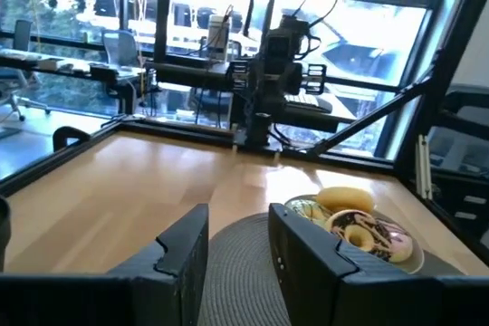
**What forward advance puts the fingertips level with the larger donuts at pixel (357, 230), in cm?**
23

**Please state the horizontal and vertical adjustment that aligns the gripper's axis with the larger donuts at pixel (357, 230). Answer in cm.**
right by 17, down by 15

